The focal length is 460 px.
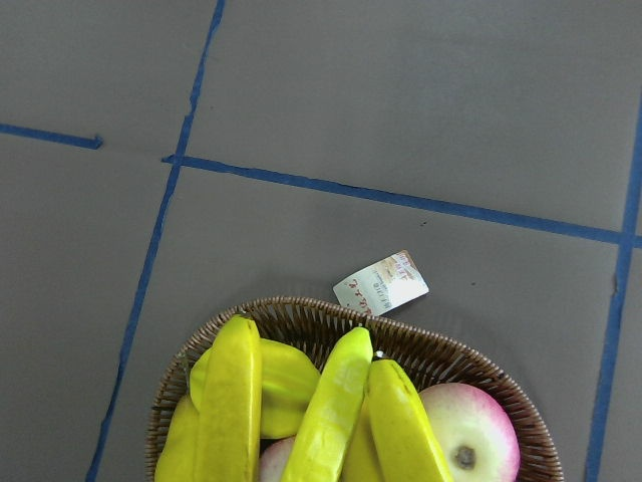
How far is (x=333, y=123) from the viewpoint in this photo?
1.413 feet

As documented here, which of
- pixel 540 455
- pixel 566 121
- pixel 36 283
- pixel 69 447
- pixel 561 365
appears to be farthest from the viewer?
pixel 36 283

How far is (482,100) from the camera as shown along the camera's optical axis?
40.9 cm

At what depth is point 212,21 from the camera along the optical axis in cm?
47.1

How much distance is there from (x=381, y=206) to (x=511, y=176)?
112 millimetres

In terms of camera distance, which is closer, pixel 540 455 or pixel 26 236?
pixel 540 455

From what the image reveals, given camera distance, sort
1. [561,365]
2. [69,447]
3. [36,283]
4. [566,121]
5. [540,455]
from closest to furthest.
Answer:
[540,455] < [561,365] < [566,121] < [69,447] < [36,283]

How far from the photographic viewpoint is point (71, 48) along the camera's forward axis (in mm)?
498

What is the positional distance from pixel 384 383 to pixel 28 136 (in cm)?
45.0

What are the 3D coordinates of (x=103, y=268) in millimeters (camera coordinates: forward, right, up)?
(451, -212, -28)

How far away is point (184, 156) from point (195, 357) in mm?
195

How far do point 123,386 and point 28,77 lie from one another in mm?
347

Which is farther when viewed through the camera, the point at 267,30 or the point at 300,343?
the point at 267,30

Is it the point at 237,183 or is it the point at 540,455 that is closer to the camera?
the point at 540,455

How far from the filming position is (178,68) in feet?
1.54

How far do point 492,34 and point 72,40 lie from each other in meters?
0.43

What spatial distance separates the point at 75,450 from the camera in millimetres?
428

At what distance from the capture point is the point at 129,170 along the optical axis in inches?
18.20

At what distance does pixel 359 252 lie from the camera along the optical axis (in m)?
0.41

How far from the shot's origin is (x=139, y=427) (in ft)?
1.38

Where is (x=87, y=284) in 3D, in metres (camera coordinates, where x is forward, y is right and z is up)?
(0.452, -0.228, -0.044)

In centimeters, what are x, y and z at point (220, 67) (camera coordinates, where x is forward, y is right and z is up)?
(46.1, -10.1, 17.0)

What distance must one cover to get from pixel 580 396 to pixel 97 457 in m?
0.42
